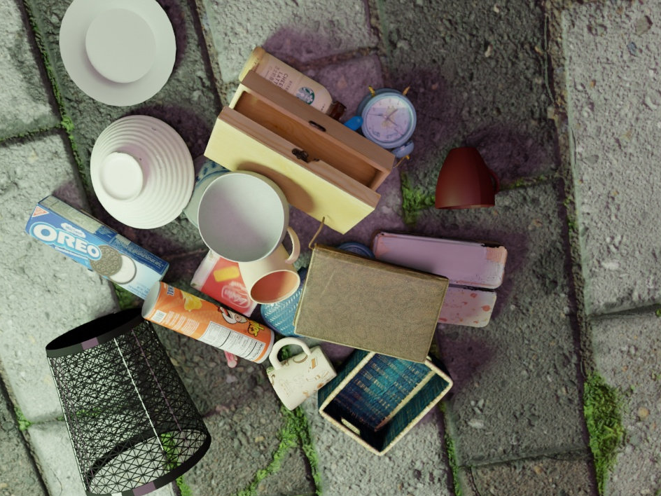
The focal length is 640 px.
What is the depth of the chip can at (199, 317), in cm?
103.6
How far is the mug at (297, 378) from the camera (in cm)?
107.5
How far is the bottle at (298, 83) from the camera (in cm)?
95.0
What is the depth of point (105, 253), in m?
1.006
